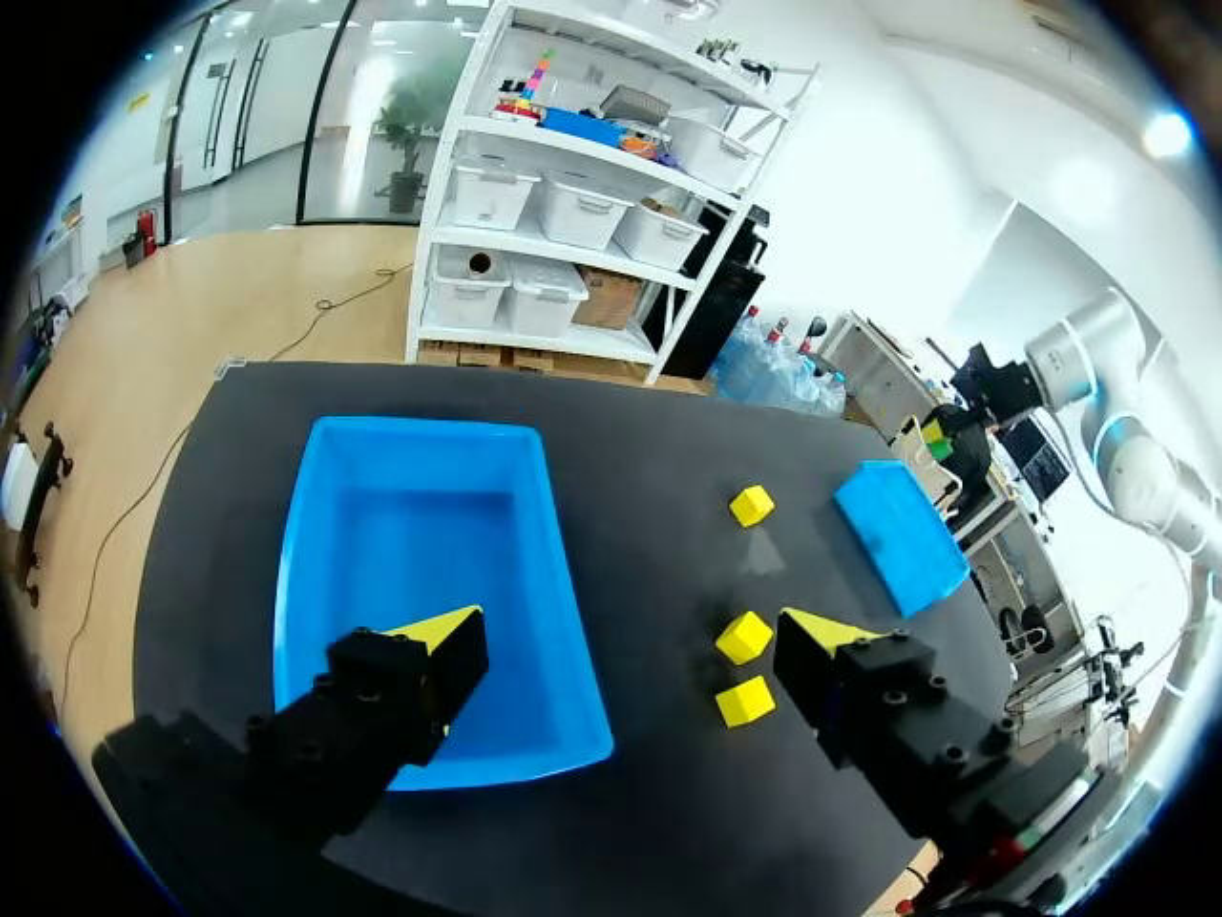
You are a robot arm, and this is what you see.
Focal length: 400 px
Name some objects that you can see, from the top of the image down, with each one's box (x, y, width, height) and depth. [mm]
white storage bin: [664, 117, 96, 76]; 1108 mm
white storage bin: [453, 155, 87, 76]; 1037 mm
white storage bin: [540, 172, 94, 78]; 1187 mm
white storage bin: [615, 203, 93, 68]; 1340 mm
white storage bin: [428, 246, 82, 83]; 1287 mm
white storage bin: [506, 256, 84, 80]; 1411 mm
cardboard box: [571, 266, 71, 65]; 1676 mm
cardboard box: [416, 340, 42, 27]; 1432 mm
cardboard box: [458, 344, 44, 23]; 1501 mm
cardboard box: [512, 348, 42, 25]; 1623 mm
blue plastic tray: [273, 416, 340, 375]; 264 mm
blue plastic tray: [834, 460, 134, 159]; 436 mm
yellow cube: [729, 485, 46, 42]; 409 mm
yellow cube: [716, 611, 57, 54]; 292 mm
yellow cube: [716, 676, 59, 52]; 252 mm

